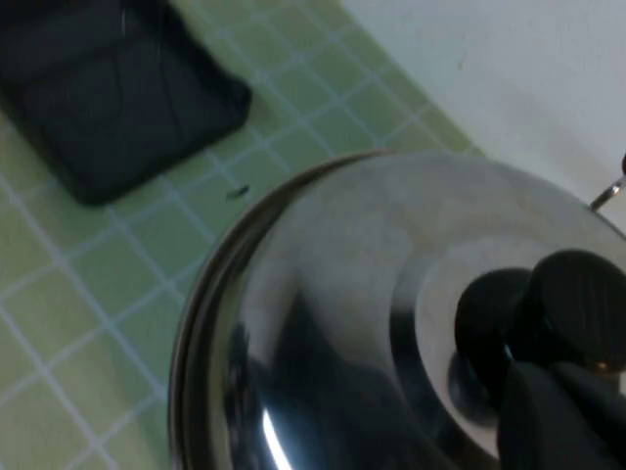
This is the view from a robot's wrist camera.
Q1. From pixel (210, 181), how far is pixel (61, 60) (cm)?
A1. 14.5 cm

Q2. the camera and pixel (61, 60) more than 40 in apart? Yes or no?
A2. no

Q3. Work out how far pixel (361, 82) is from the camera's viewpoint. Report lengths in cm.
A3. 49.7 cm

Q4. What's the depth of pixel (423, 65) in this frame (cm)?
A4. 49.4 cm

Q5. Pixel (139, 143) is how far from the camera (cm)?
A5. 40.6 cm

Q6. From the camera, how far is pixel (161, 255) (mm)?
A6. 374 mm

